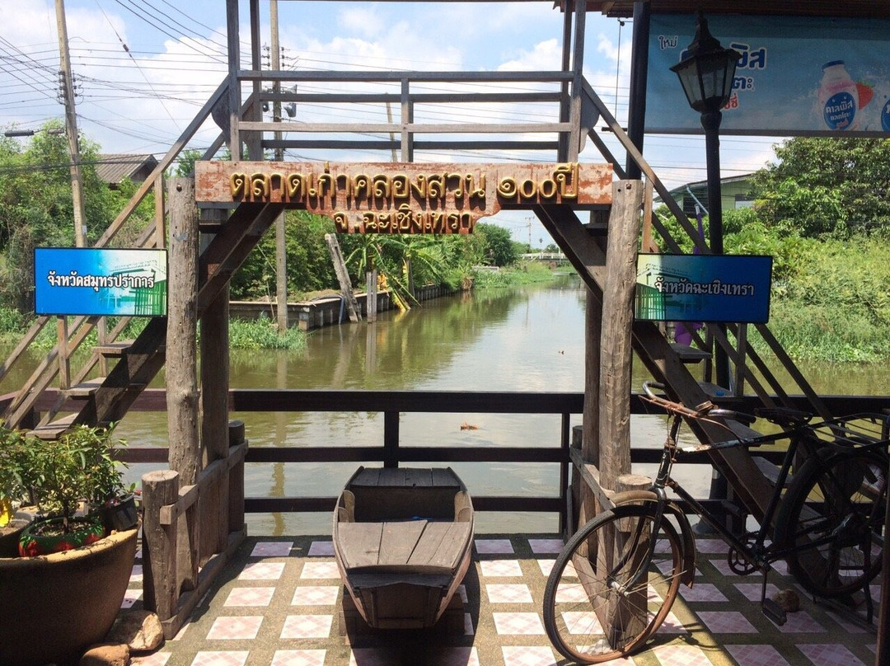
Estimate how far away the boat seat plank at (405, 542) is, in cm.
461.7
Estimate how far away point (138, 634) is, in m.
4.141
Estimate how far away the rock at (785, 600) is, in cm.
469.1
